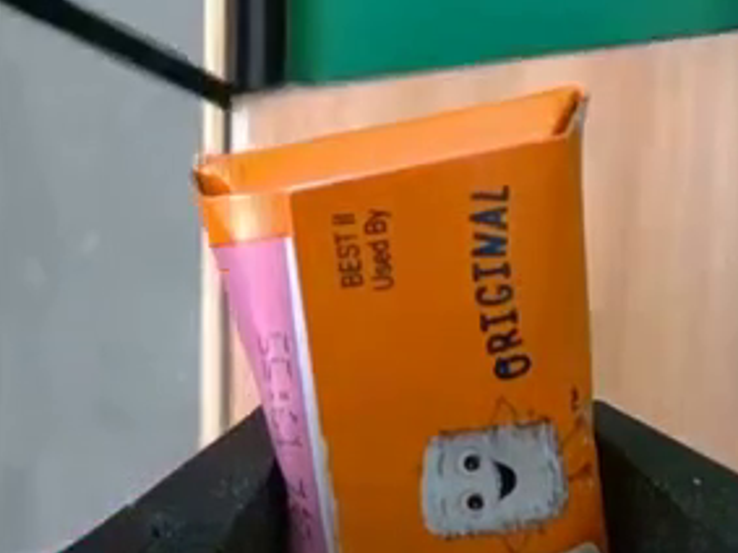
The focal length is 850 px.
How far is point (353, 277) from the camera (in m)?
0.076
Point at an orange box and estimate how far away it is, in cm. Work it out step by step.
Location: (397, 236)
Endpoints: (274, 442), (586, 417)
Size in pixels = √((586 - 274)² + (442 - 417)²) = 313 px
True size ≈ 3.0 cm
Distance from the camera = focal length × true size / size in pixels = 850 × 3.0 / 313 = 8.1 cm
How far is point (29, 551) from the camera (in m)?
1.438
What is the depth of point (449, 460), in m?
0.078
